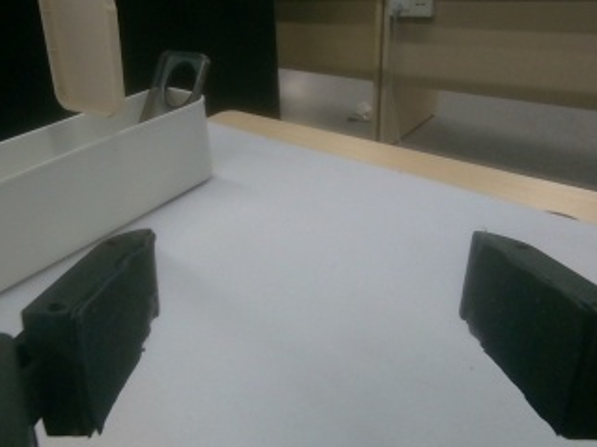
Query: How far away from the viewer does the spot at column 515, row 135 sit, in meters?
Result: About 2.042 m.
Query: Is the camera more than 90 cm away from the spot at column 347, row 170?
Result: No
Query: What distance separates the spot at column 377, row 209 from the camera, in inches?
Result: Depth: 15.7 in.
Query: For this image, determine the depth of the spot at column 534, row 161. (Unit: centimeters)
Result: About 181.9 cm from the camera.
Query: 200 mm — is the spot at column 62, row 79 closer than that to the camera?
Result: No
